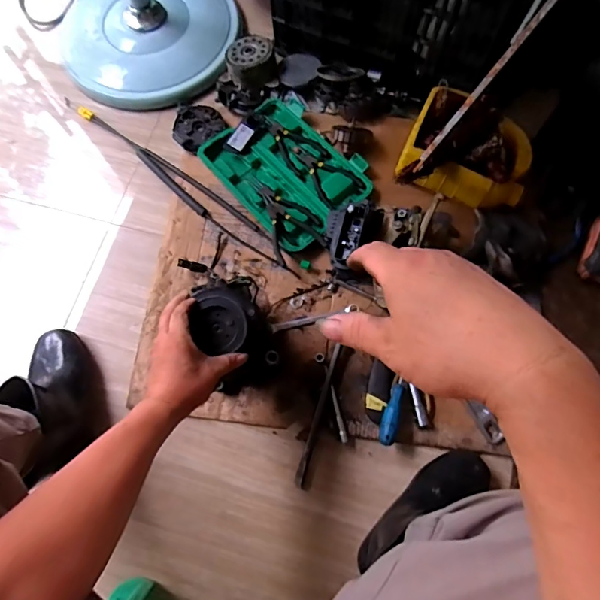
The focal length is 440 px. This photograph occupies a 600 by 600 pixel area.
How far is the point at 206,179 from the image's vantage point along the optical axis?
0.90 meters

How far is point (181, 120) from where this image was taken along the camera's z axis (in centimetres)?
93.1

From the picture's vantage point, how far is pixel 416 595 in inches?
12.63

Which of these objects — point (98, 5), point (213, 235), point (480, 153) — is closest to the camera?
point (480, 153)

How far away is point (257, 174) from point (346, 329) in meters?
0.68

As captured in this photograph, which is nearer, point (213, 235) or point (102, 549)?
point (102, 549)

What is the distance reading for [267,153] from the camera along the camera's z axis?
2.947 ft

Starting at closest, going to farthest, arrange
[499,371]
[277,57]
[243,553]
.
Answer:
[499,371], [243,553], [277,57]

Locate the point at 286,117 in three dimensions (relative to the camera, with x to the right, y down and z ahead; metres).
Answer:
(-0.027, -0.375, 0.916)

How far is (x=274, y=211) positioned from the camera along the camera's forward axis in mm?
831

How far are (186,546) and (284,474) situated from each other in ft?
0.60

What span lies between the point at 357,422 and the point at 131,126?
0.77 meters

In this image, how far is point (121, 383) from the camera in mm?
768

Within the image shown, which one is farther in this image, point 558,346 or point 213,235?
point 213,235

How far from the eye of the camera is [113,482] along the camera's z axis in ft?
1.33

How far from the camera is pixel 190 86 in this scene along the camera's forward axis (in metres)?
0.99

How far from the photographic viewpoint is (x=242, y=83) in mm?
951

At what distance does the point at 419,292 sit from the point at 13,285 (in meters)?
1.16

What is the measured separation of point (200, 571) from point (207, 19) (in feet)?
3.65

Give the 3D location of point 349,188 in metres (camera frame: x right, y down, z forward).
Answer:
(0.096, -0.217, 0.864)

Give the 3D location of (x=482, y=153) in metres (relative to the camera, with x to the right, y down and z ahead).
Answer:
(0.312, -0.250, 0.761)

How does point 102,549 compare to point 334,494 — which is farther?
point 334,494

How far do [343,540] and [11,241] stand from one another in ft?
3.17
